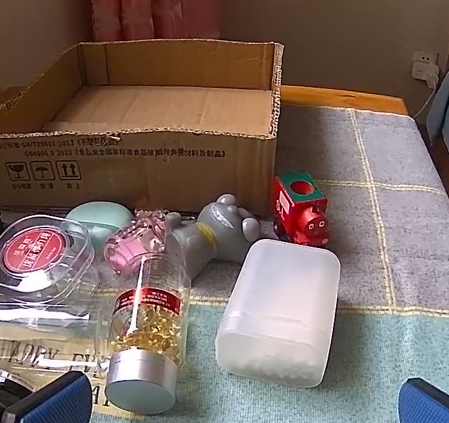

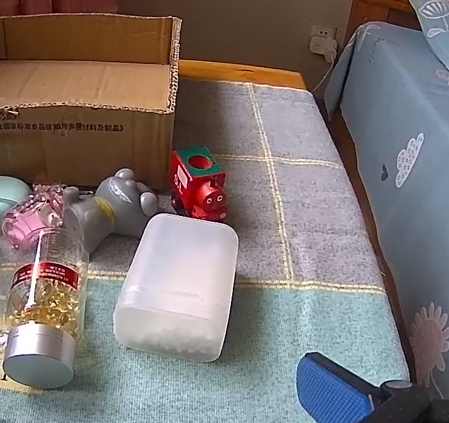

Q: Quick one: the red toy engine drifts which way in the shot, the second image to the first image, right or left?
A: right
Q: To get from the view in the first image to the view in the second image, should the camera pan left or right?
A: right
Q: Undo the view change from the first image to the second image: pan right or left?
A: left
